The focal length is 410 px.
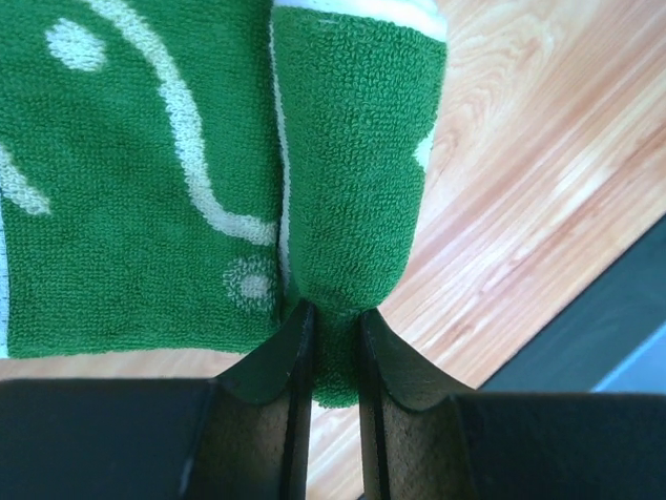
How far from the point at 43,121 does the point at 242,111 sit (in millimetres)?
58

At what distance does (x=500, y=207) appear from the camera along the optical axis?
0.21 m

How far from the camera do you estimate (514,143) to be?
190mm

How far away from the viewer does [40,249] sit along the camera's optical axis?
0.14 m

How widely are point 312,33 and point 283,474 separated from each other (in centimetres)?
10.2

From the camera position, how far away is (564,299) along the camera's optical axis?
26.7 centimetres

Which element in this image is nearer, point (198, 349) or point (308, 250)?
point (308, 250)

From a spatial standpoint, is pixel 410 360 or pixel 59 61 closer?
pixel 410 360

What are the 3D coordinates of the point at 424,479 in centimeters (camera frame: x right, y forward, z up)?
(1.0, 4.5, -2.6)

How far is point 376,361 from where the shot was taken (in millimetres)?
88

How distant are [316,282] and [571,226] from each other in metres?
0.18

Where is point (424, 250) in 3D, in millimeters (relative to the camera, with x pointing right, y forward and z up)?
(45, 200, 0)

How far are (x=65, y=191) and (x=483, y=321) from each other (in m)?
0.22

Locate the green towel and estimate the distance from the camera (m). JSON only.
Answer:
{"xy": [344, 154], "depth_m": 0.115}

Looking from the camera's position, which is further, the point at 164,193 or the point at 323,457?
the point at 323,457

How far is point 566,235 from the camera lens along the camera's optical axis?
23.7 cm

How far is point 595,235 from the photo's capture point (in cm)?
24.7

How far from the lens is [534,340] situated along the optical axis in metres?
0.27
